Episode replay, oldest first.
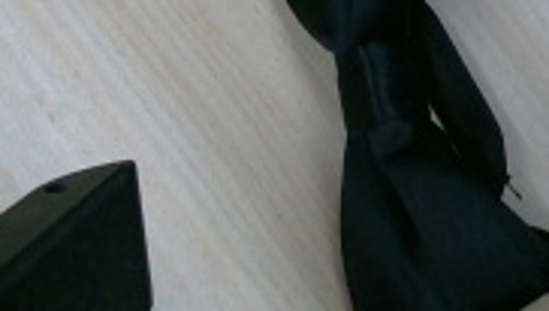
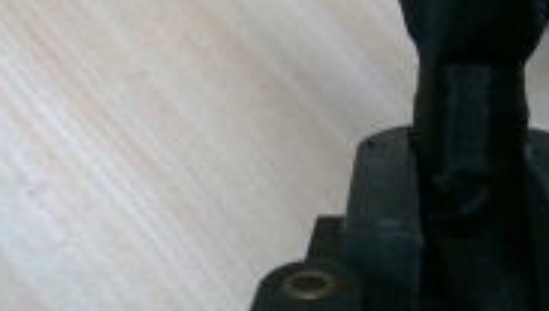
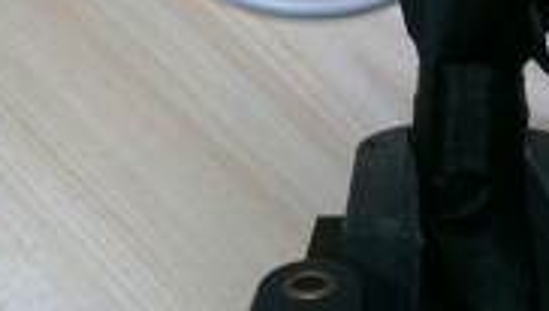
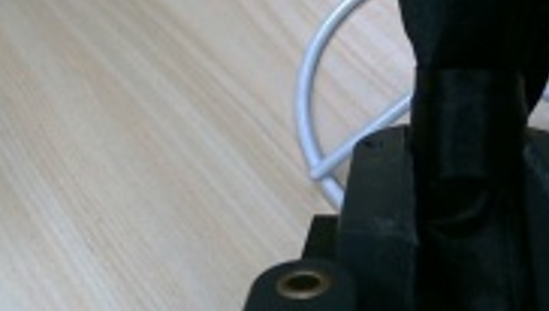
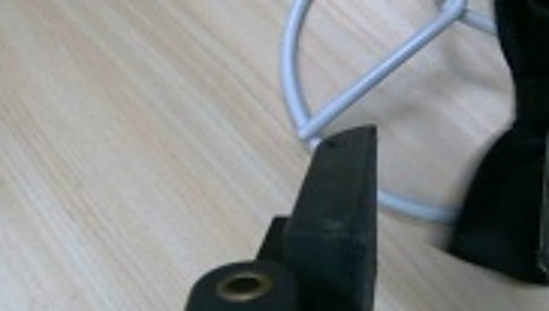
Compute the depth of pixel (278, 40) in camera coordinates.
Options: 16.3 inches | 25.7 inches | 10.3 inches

10.3 inches

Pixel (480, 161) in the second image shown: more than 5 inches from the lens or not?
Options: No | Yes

No

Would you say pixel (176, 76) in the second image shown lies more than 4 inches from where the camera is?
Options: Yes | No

Yes

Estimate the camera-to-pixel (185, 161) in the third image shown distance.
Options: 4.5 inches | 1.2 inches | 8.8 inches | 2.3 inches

8.8 inches

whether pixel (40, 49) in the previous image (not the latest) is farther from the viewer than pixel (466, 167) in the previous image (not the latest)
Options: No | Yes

Yes

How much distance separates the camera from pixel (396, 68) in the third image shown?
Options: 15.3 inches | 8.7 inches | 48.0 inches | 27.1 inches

8.7 inches

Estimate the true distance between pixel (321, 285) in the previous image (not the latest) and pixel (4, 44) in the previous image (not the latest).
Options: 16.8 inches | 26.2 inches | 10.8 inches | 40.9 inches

10.8 inches

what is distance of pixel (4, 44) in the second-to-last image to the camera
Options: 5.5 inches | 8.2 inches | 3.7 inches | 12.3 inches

12.3 inches

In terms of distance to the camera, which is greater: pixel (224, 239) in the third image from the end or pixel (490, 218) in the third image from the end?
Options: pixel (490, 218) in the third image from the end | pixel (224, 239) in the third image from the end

pixel (224, 239) in the third image from the end

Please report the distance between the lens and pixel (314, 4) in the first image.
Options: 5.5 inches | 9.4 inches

5.5 inches

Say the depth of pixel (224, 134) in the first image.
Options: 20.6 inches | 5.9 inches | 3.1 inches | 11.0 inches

5.9 inches

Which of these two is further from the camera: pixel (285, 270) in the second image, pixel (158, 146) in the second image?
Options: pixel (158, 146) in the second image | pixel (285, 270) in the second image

pixel (158, 146) in the second image

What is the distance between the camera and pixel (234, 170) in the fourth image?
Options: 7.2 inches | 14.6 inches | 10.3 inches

10.3 inches

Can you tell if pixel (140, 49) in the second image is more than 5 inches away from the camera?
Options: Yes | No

Yes

